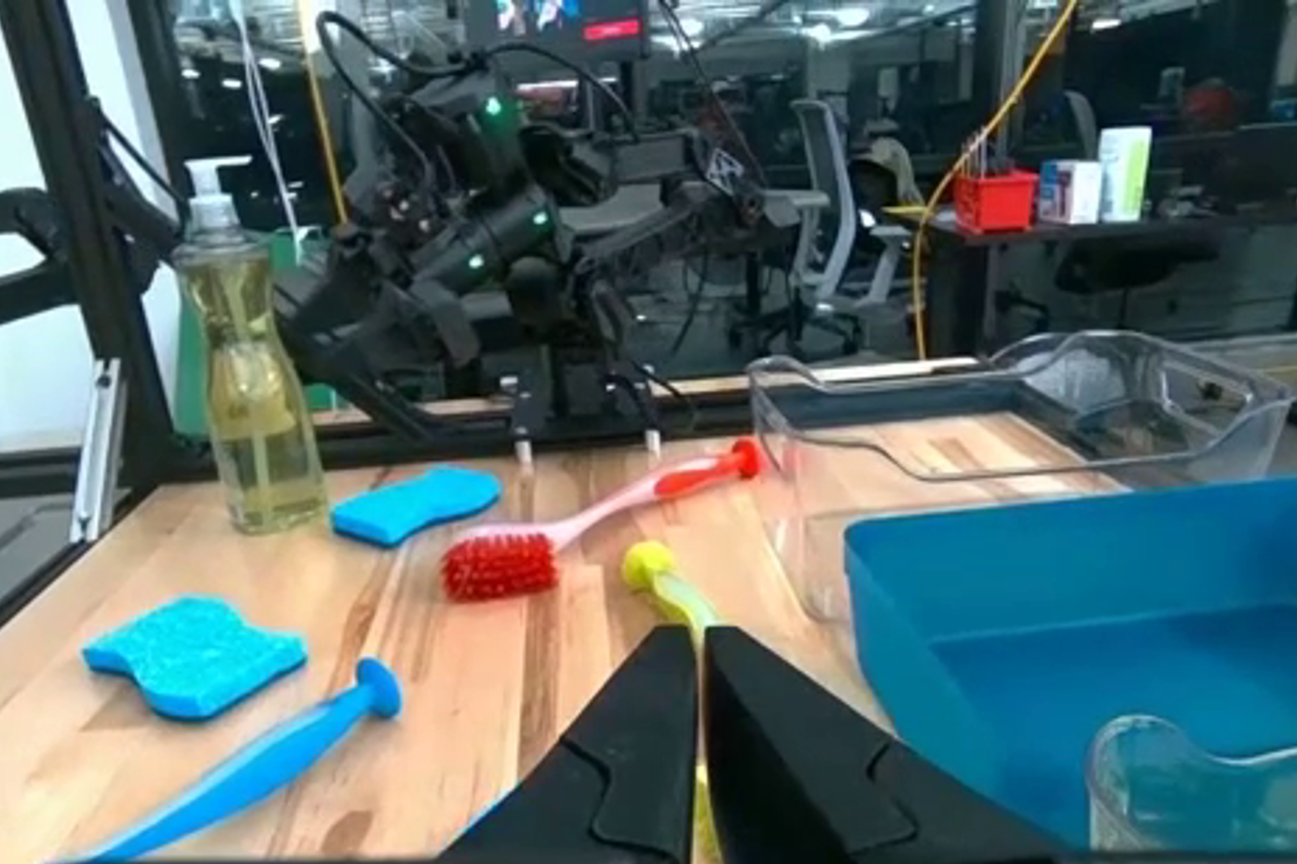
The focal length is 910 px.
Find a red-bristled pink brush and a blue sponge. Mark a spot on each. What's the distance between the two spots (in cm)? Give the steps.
Red-bristled pink brush: at (501, 555), depth ~ 52.6 cm
Blue sponge: at (384, 515), depth ~ 62.0 cm
Offset in the image plane ~ 9.5 cm
Depth offset = 62.0 - 52.6 = 9.4 cm
Total distance = sqrt(offset in the image plane**2 + depth offset**2) = sqrt(9.5**2 + 9.4**2) = 13.4 cm
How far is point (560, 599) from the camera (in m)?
0.52
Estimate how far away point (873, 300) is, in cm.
309.9
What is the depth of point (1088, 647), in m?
0.43
